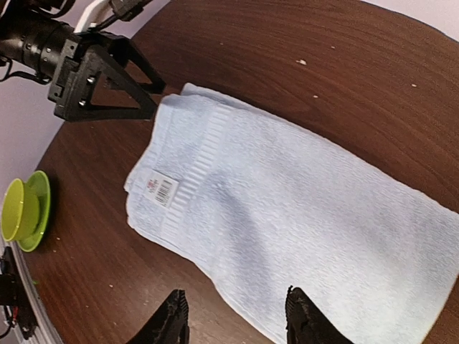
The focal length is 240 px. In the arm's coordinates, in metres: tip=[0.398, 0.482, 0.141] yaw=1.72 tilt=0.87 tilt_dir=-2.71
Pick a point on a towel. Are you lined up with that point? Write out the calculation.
Towel: pixel (239, 190)
Going straight down, the gripper lands at: (277, 284)
Offset right in the picture ~ -0.030 m
Offset up in the picture ~ 0.086 m
Picture right, in the arm's axes = (cos(yaw), sin(yaw)) = (cos(1.72), sin(1.72)) = (-0.149, 0.989)
Picture up, in the arm's axes = (-sin(yaw), cos(yaw)) = (-0.989, -0.149)
Move = offset right * picture right + offset up * picture up = -0.030 * (-0.149, 0.989) + 0.086 * (-0.989, -0.149) = (-0.081, -0.042) m
Goal = tip + move = (0.398, 0.482) + (-0.081, -0.042) = (0.317, 0.440) m
Length of the move = sqrt((-0.081)**2 + (-0.042)**2) = 0.091 m
Lined up (within 0.02 m)? 0.091 >= 0.02, so no
